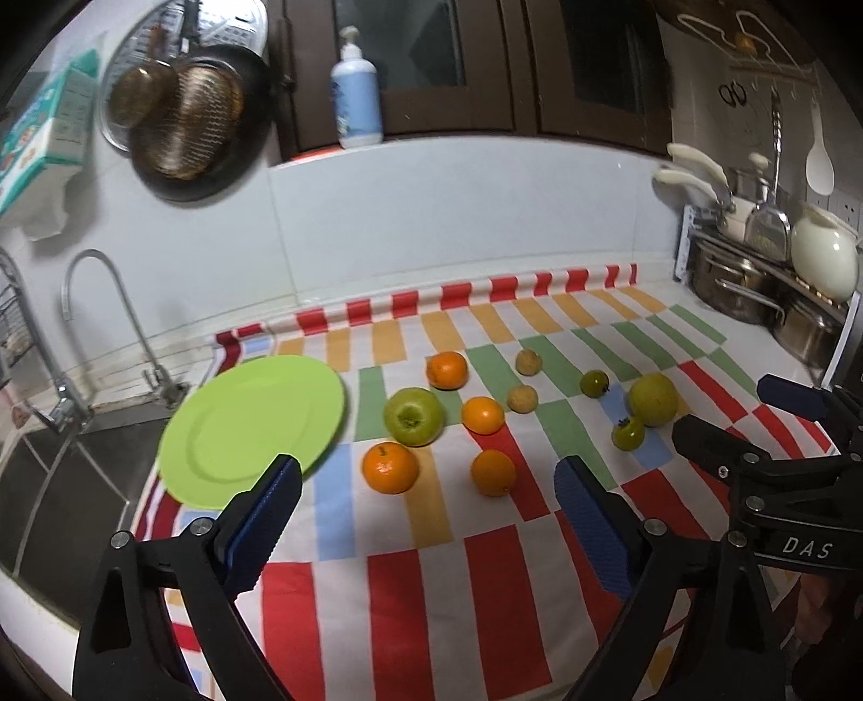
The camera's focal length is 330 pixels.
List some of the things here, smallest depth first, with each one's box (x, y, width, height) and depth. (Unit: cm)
- orange fruit: [470, 449, 46, 48], 22.1 cm
- orange fruit: [361, 442, 59, 52], 22.7 cm
- green cherry tomato: [612, 417, 33, 34], 23.5 cm
- green apple: [627, 373, 52, 54], 24.1 cm
- green apple: [383, 387, 63, 60], 26.0 cm
- orange fruit: [462, 396, 42, 39], 26.9 cm
- green plate: [157, 355, 188, 155], 28.7 cm
- small brown longan: [507, 384, 31, 30], 29.0 cm
- green cherry tomato: [579, 370, 30, 28], 29.3 cm
- orange fruit: [426, 351, 42, 39], 31.8 cm
- small brown longan: [515, 349, 28, 27], 33.1 cm
- stainless steel faucet: [61, 249, 127, 159], 35.9 cm

